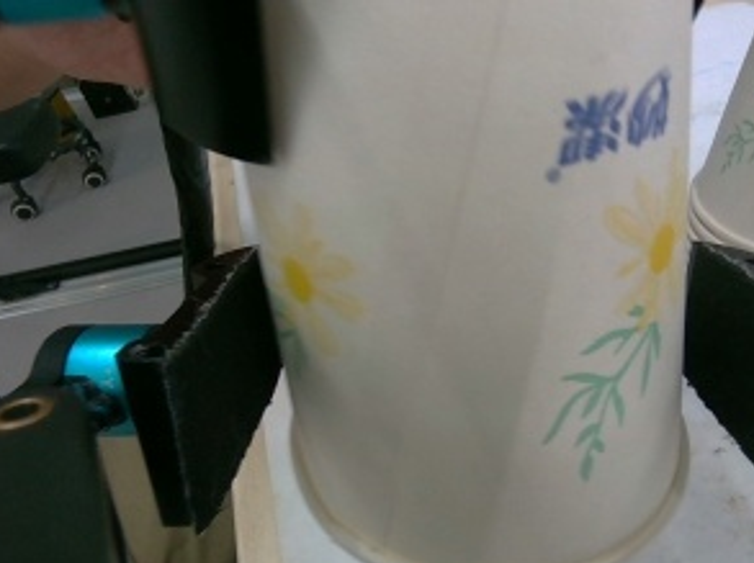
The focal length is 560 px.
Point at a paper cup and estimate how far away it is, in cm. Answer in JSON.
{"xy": [469, 196], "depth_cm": 6.6}
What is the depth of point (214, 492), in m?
0.078
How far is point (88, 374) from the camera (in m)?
0.079
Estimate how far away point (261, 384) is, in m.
0.096
